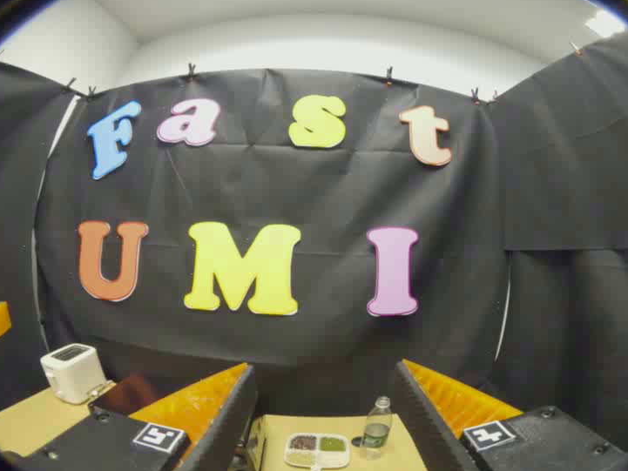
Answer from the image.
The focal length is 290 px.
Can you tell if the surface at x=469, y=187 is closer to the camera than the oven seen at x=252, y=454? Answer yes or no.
No
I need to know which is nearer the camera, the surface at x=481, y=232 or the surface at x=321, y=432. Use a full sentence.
Of the surface at x=481, y=232 and the surface at x=321, y=432, the one in front from the camera's view is the surface at x=321, y=432.
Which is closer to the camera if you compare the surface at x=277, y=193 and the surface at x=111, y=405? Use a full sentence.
Measured from the camera, the closer of the surface at x=277, y=193 and the surface at x=111, y=405 is the surface at x=111, y=405.
